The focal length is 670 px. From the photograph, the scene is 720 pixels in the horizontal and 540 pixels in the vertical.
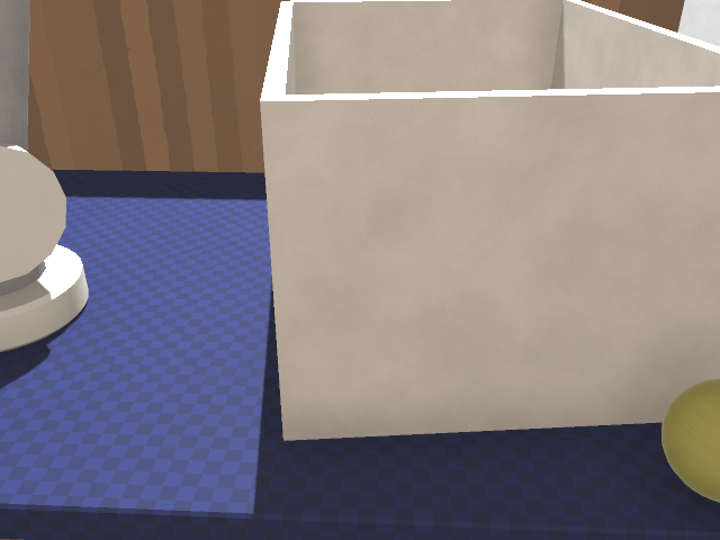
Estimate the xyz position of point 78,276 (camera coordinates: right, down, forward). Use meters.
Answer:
(-0.237, 0.005, 0.556)

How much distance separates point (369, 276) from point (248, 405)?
5.86 inches

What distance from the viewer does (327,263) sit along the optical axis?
14.60 inches

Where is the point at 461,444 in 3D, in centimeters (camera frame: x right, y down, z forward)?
(6.5, 11.2, 42.8)

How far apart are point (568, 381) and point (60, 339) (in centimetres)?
38.8

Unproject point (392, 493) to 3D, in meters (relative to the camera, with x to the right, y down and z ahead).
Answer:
(0.019, 0.132, 0.392)

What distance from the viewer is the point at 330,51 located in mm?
691

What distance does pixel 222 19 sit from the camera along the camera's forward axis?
3.038 feet

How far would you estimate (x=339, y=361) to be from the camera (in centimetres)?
40.4

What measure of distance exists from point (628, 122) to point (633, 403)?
19.2 cm

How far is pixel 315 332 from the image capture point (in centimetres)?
39.2

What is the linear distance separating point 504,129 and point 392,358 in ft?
0.495

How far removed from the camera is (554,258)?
1.248 ft

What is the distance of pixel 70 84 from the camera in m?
0.978

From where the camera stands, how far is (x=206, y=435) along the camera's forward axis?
0.434m

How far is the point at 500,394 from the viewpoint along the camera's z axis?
426 mm

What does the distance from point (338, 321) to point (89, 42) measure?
76.1 cm
